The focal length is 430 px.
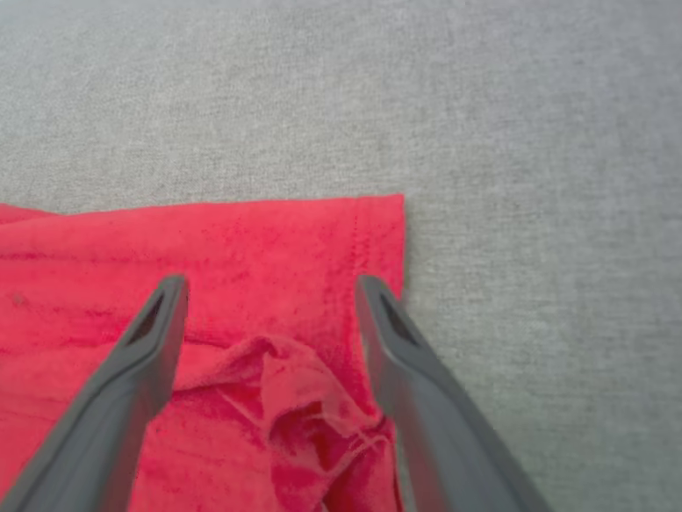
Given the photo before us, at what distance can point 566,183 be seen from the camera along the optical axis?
6.35 inches

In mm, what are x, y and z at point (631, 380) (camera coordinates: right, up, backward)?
(83, -36, -136)

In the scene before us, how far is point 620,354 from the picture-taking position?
0.456 ft

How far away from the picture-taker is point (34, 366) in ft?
0.516

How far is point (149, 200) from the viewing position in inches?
7.52

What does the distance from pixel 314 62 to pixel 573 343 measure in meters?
0.162

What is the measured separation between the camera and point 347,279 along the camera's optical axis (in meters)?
0.150

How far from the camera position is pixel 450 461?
2.65 inches

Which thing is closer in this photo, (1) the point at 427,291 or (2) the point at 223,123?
(1) the point at 427,291

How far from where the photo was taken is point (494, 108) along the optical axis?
0.179 metres

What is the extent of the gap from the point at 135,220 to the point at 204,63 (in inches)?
4.40

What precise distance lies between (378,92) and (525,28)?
6.6 centimetres

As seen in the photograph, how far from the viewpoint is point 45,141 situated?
0.229 metres

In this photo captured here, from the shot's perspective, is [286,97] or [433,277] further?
[286,97]

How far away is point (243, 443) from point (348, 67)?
0.555ft

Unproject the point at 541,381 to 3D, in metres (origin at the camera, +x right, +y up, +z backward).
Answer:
(0.060, -0.038, -0.139)

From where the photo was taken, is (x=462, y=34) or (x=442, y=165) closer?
(x=442, y=165)

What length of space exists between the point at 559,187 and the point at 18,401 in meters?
0.229

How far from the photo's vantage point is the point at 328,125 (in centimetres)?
19.0

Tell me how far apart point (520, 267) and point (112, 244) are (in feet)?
0.509

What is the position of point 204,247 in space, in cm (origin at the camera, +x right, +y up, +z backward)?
(-5.3, 0.4, -16.0)
